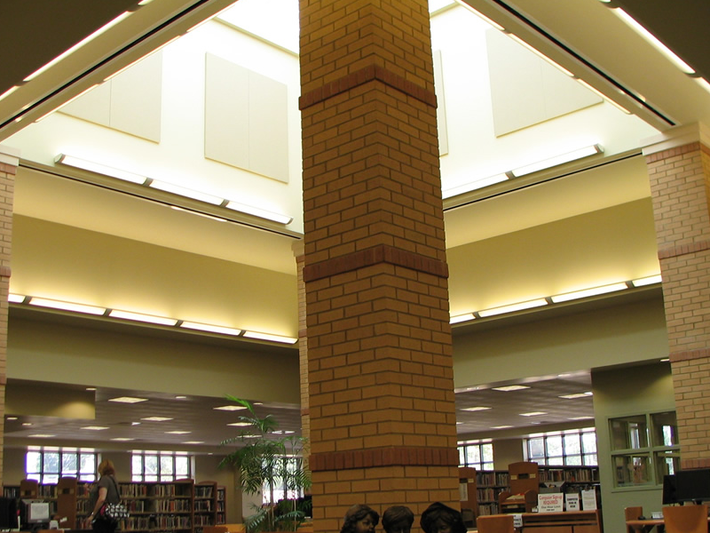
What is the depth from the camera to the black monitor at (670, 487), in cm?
937.5
